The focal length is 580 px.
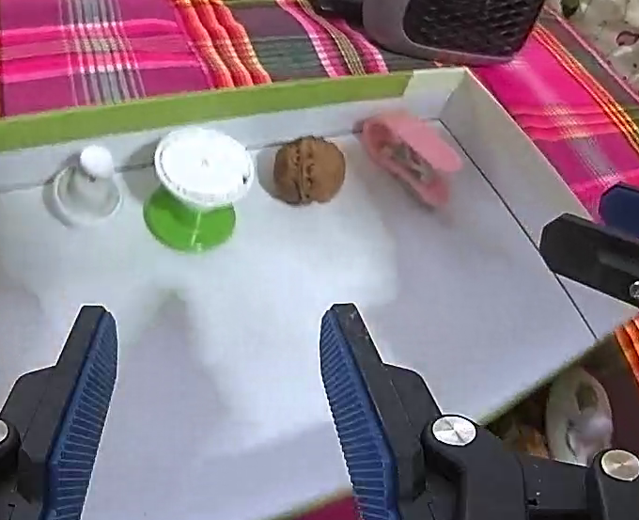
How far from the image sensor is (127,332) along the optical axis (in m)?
0.180

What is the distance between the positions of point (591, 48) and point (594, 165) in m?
0.182

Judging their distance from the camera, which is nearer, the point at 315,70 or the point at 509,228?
the point at 509,228

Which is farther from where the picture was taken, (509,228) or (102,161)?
(509,228)

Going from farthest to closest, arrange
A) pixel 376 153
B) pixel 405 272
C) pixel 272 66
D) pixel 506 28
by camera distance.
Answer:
pixel 506 28 → pixel 272 66 → pixel 376 153 → pixel 405 272

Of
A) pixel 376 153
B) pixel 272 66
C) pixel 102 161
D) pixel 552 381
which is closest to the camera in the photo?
pixel 102 161

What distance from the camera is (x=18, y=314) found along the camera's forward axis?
6.63 inches

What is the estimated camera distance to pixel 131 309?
185 millimetres

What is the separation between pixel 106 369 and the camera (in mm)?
108

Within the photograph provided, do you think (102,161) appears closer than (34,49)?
Yes

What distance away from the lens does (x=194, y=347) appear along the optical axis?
0.185 metres

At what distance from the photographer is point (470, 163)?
0.936ft

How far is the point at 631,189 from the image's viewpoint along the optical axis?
196mm

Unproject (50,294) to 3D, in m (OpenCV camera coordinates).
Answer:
(-0.088, 0.013, 0.177)

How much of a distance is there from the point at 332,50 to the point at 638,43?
70.8cm

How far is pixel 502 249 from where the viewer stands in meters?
0.257

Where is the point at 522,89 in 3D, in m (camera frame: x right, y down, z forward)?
(0.135, -0.105, 0.351)

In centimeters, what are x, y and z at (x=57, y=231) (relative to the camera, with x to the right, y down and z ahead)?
(-9.2, -0.8, 19.0)

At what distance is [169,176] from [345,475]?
112 millimetres

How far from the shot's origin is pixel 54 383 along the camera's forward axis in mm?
88

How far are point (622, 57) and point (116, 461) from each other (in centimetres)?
90.4

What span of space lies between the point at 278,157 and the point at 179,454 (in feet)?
0.389

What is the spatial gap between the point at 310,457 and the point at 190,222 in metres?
0.092
